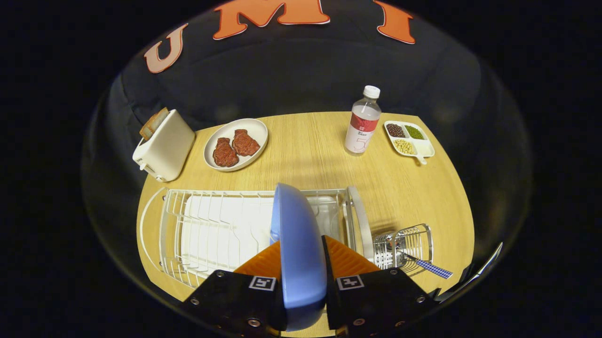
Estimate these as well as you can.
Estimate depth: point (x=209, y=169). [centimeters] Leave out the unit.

35.2

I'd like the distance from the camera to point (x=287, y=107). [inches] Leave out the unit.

19.5

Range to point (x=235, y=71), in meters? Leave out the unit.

0.334

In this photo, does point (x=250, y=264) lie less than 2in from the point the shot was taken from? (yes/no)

no

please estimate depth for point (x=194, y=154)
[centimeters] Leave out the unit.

38.9

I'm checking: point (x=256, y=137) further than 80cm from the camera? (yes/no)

no

